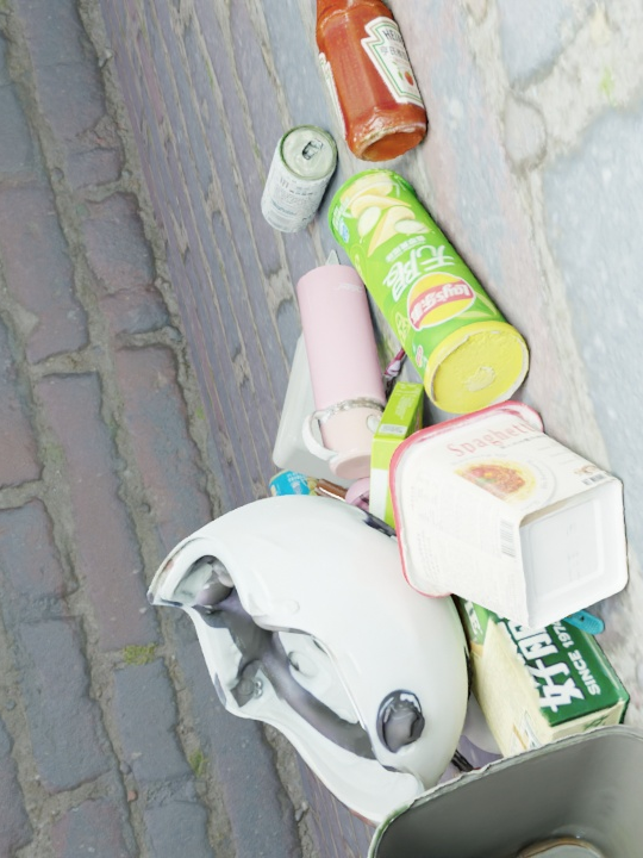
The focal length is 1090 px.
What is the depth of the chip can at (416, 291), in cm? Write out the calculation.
Edge pixels: (361, 170), (498, 403)
Real span parallel to the image plane ≈ 19.2 cm
Span in pixels = √((498 - 361)² + (403 - 170)²) = 270 px
Distance = focal length · real span / span in pixels = 1090 · 19.2 / 270 = 77.5 cm
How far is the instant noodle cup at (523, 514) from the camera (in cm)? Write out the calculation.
Edge pixels: (393, 514), (624, 514)
Real span parallel to the image plane ≈ 14.1 cm
Span in pixels = 624 - 393 = 231 px
Distance = focal length · real span / span in pixels = 1090 · 14.1 / 231 = 66.5 cm
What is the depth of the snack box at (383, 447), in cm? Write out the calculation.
Edge pixels: (412, 382), (373, 515)
Real span parallel to the image plane ≈ 11.3 cm
Span in pixels = √((412 - 373)² + (515 - 382)²) = 139 px
Distance = focal length · real span / span in pixels = 1090 · 11.3 / 139 = 88.6 cm
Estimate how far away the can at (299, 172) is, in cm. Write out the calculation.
Edge pixels: (319, 127), (275, 230)
Real span parallel to the image plane ≈ 11.1 cm
Span in pixels = √((319 - 275)² + (230 - 127)²) = 112 px
Distance = focal length · real span / span in pixels = 1090 · 11.1 / 112 = 108.0 cm
